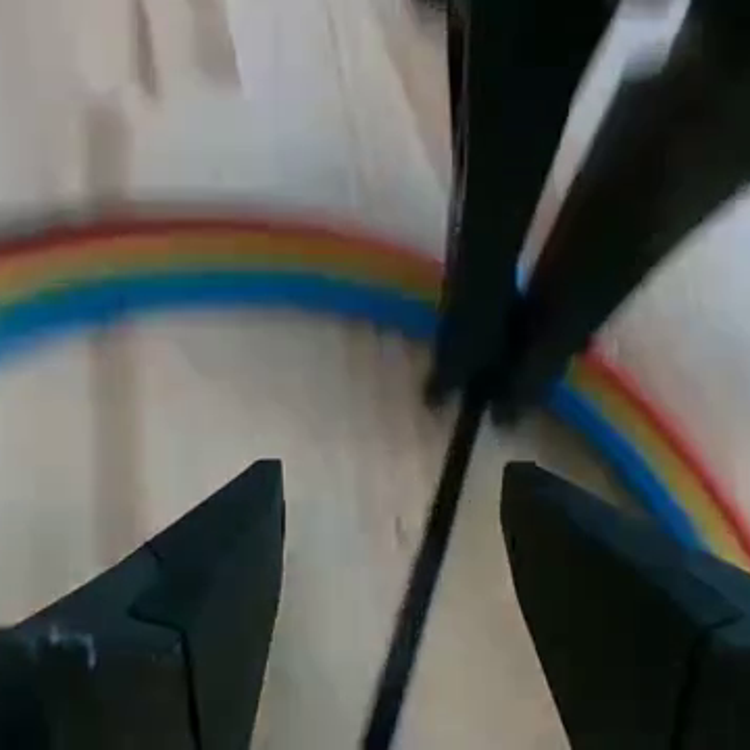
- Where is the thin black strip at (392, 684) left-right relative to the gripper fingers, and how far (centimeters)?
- Left by 0.1 cm
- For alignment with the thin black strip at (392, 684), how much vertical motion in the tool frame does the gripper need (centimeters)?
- Down by 3.3 cm
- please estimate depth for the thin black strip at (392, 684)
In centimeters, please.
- 11.4 cm
